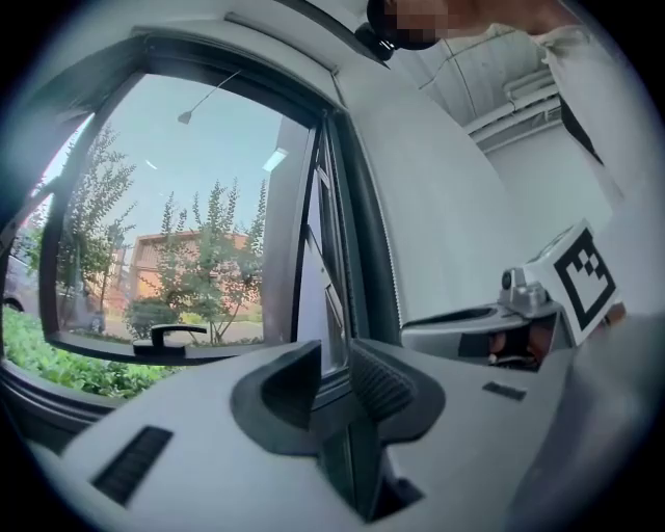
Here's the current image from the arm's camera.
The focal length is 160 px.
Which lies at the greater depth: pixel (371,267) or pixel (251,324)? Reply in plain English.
It's pixel (251,324).
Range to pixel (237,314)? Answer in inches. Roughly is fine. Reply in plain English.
Roughly 13 inches from the viewpoint.
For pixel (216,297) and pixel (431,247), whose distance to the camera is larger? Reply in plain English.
Pixel (216,297) is more distant.
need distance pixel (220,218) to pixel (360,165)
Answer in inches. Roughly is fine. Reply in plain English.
Roughly 14 inches.
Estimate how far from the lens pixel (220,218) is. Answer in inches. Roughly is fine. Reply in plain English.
Roughly 12 inches.
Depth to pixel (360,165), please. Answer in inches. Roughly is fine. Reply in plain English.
About 13 inches from the camera.
